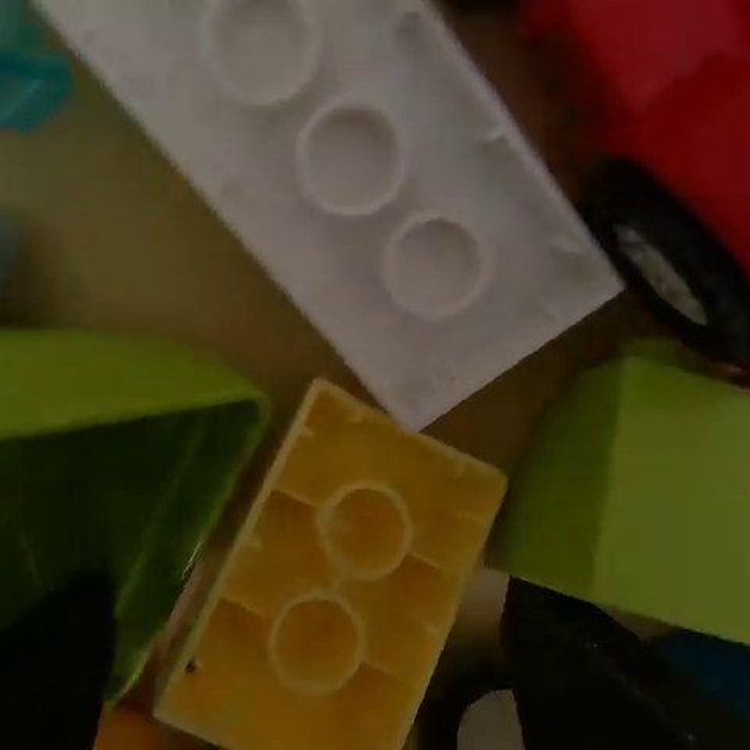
From the pale grey plastic plate located at x=411, y=236, the jaws are off to the left as seen in the photo.
The answer for where the yellow rectangular plastic brick located at x=364, y=530 is vertically in the image relative to the pale grey plastic plate located at x=411, y=236 is down.
